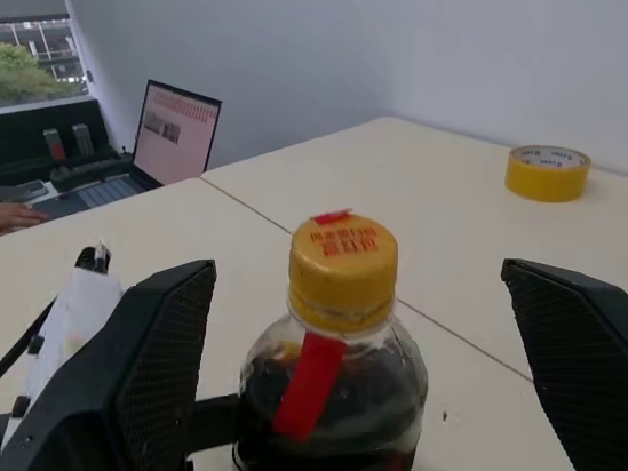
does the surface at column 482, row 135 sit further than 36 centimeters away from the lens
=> Yep.
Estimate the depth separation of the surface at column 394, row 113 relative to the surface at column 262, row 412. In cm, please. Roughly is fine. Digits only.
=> 70
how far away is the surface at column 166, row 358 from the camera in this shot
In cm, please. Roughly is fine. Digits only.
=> 7
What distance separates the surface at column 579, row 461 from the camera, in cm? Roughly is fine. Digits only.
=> 8
